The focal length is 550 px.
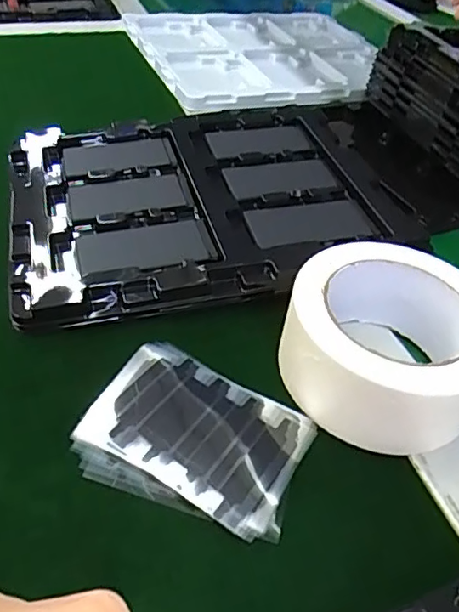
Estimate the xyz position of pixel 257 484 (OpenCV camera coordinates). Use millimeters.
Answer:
(13, 85, 271)

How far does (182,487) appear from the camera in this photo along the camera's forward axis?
268 millimetres

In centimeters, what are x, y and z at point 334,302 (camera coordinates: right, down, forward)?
(6.7, -0.3, 36.0)

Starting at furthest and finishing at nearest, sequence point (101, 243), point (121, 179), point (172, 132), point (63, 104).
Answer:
point (63, 104) > point (172, 132) > point (121, 179) > point (101, 243)

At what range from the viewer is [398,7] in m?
1.116

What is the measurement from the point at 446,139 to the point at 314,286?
0.315m

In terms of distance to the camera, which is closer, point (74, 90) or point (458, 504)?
point (458, 504)

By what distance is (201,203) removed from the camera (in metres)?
0.425

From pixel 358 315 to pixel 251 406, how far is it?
0.105m

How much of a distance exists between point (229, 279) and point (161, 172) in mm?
142

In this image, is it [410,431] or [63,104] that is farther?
[63,104]

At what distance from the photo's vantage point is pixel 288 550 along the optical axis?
256 mm

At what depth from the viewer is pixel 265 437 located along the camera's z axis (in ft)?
0.958

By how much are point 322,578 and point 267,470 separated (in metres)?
0.052

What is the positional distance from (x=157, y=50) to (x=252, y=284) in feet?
1.508

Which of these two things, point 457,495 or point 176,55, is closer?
point 457,495

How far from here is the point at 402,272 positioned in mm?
341

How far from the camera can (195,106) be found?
1.968 ft

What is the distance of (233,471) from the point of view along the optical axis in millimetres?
276

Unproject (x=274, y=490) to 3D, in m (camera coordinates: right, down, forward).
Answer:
(0.021, 0.088, 0.272)

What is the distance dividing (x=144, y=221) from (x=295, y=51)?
0.475 meters

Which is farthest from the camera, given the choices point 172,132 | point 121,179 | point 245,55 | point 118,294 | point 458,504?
point 245,55

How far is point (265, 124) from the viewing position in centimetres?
52.5
